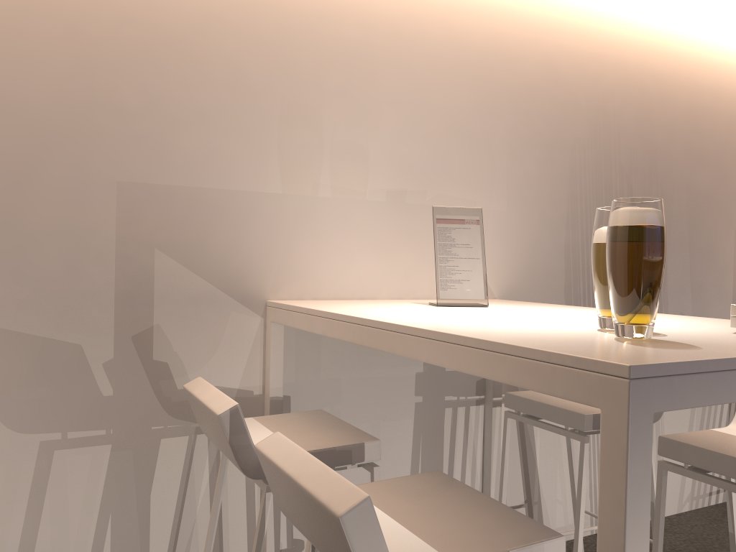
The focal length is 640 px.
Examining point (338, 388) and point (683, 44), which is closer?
point (338, 388)

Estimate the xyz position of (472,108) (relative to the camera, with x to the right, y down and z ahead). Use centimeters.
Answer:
(42, -68, 257)

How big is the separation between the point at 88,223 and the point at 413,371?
1.27 meters

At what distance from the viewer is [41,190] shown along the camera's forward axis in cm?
185

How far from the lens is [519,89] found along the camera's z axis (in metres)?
2.68

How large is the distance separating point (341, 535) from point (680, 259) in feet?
9.18

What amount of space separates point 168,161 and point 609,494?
64.3 inches

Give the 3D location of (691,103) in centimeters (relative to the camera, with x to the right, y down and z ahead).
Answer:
(162, -86, 319)

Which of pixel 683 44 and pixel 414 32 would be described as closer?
pixel 414 32

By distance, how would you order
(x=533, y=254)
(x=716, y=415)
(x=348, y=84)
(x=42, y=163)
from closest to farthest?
(x=42, y=163)
(x=348, y=84)
(x=533, y=254)
(x=716, y=415)

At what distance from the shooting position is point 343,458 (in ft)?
5.45

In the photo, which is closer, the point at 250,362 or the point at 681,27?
the point at 250,362

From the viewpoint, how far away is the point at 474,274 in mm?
2090

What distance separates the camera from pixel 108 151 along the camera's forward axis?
6.35ft

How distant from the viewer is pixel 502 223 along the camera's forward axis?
265 centimetres

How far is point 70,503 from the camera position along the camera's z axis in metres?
1.91

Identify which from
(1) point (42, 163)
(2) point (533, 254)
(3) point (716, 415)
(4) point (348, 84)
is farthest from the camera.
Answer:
(3) point (716, 415)

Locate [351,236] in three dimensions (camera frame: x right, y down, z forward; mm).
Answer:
(-62, -143, 2325)

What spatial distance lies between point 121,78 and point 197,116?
25 centimetres

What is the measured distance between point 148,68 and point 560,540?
5.70 ft

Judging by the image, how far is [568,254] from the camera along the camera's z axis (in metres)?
2.83

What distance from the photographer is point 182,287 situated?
6.73 feet

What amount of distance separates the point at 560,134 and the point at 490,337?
189cm
